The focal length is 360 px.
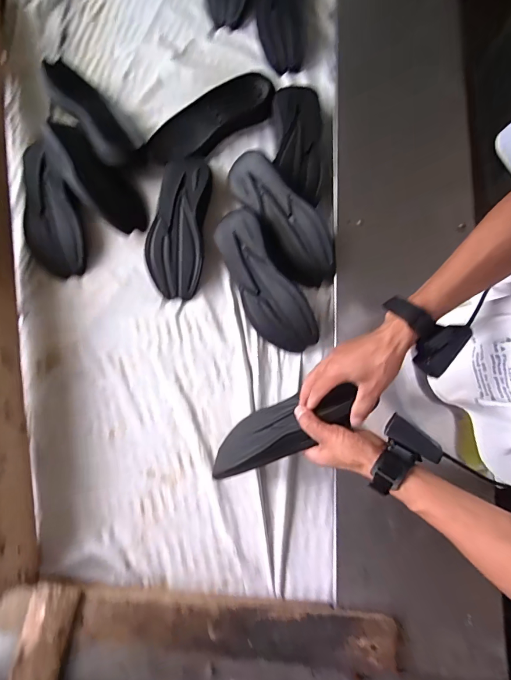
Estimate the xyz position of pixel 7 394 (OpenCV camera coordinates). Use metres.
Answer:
(-0.427, 0.095, 0.623)

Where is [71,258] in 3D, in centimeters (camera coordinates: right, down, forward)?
(-35.8, -15.8, 70.7)

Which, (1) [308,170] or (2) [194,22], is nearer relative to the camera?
(1) [308,170]

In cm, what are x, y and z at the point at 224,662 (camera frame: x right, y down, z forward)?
(-4.9, 51.1, 57.2)

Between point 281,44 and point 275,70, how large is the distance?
0.046m

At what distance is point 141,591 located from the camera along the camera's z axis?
593mm

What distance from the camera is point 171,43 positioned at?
2.528 feet

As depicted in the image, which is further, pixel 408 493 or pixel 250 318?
pixel 250 318

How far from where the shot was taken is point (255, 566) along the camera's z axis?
60.7 centimetres

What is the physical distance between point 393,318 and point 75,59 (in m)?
0.881

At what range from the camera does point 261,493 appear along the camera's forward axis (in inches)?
25.36

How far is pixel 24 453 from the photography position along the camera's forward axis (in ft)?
2.047

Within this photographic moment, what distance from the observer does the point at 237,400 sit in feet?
2.235

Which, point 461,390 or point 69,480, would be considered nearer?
point 461,390

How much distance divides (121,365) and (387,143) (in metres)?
0.918

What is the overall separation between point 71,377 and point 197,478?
0.305 meters

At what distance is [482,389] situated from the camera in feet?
1.618

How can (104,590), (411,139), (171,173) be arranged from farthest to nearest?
(411,139) > (171,173) > (104,590)

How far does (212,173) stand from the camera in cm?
70.1

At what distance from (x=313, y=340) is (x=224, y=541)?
380 mm

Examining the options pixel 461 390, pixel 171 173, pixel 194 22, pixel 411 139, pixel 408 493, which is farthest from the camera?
pixel 411 139

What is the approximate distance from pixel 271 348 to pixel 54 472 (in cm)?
44.8

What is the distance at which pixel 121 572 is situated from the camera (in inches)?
24.22
